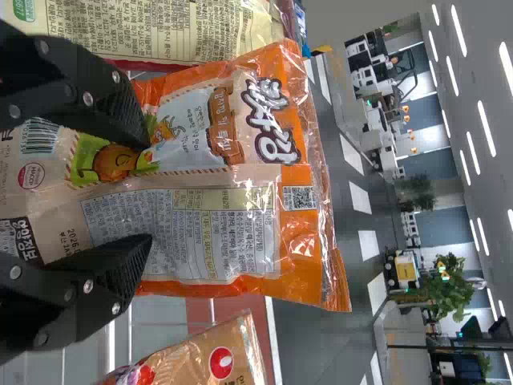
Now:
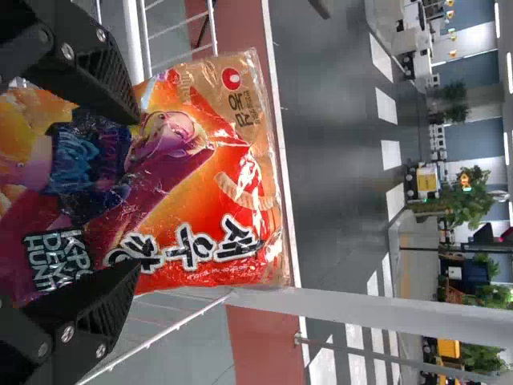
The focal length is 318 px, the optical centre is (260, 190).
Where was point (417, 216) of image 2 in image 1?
[400, 307]
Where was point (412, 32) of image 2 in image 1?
[376, 132]
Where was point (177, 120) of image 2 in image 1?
out of view
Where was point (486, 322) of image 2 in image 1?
out of view
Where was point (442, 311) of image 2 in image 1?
out of view
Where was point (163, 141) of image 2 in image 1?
out of view
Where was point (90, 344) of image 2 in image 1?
on the gripper
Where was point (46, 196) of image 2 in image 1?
out of view
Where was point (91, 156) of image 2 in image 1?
out of view
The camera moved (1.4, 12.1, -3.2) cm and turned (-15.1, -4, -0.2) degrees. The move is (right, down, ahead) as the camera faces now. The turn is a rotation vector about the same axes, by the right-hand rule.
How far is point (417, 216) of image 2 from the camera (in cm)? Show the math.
Match in image 1: (400, 307)
Lens distortion: small
Corrected for the turn = (400, 307) rotated by (15.1, 4, 0.2) degrees = (418, 221)
Parallax in y = 221 - 216 = 5 px, too small to triangulate
Depth by eye ≈ 684.0 cm
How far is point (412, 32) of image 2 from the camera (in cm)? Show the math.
Match in image 1: (376, 132)
Lens distortion: small
Corrected for the turn = (376, 132) rotated by (15.1, 4, 0.2) degrees = (414, 36)
Parallax in y = 36 - 32 = 4 px, too small to triangulate
Depth by eye ≈ 605.6 cm
